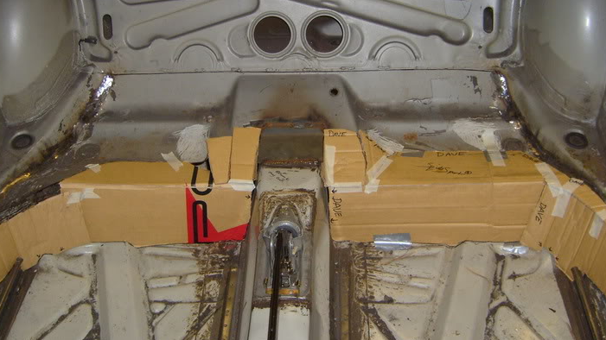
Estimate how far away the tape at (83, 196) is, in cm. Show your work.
Edges: (66, 202), (99, 195)
Actual size ≈ 6.7 cm
Apparent size = √((99 - 66)² + (202 - 195)²) = 34 px
Focal length ≈ 700 px
Depth = focal length · actual size / apparent size = 700 · 6.7 / 34 = 137.9 cm
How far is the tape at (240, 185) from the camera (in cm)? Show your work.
Edges: (228, 184), (255, 186)
Actual size ≈ 5.3 cm
Apparent size = √((255 - 228)² + (186 - 184)²) = 27 px
Depth = focal length · actual size / apparent size = 700 · 5.3 / 27 = 137.4 cm
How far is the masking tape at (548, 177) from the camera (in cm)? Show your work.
Edges: (539, 162), (559, 194)
Actual size ≈ 7.6 cm
Apparent size = √((559 - 539)² + (194 - 162)²) = 38 px
Depth = focal length · actual size / apparent size = 700 · 7.6 / 38 = 140.0 cm
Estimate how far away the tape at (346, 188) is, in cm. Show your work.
Edges: (330, 188), (362, 187)
Actual size ≈ 6.5 cm
Apparent size = √((362 - 330)² + (188 - 187)²) = 32 px
Depth = focal length · actual size / apparent size = 700 · 6.5 / 32 = 142.2 cm
